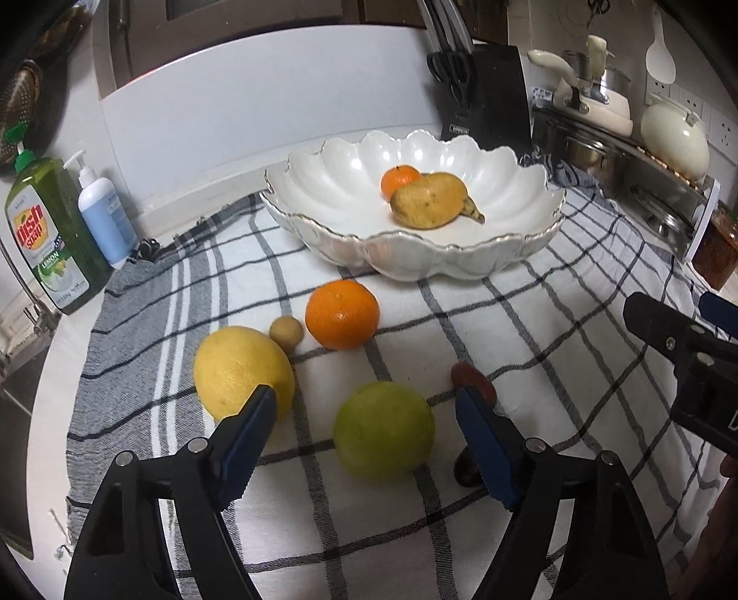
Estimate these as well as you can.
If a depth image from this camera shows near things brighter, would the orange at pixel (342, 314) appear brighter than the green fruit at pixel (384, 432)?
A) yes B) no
B
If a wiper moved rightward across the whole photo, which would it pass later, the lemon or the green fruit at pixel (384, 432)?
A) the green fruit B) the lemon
A
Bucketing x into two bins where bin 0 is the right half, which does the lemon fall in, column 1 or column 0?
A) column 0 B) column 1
B
